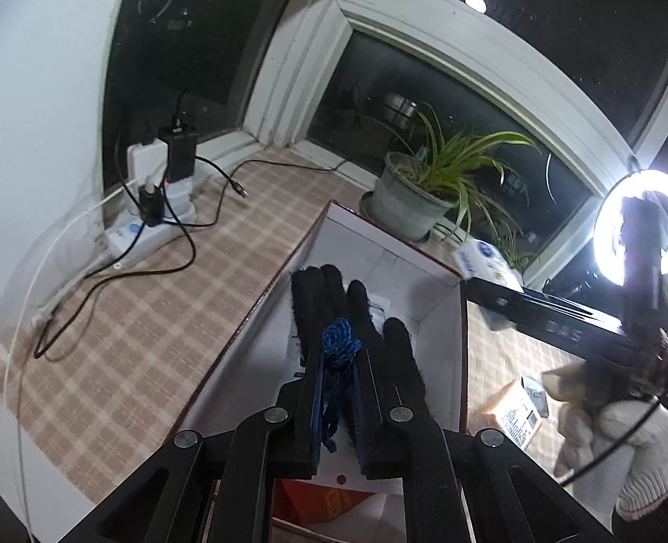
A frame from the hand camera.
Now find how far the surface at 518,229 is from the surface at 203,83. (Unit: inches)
26.9
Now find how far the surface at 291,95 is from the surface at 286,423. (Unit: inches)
24.0
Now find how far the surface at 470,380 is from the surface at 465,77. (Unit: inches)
20.5
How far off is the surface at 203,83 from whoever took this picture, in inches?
14.0
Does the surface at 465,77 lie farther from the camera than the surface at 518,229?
No.
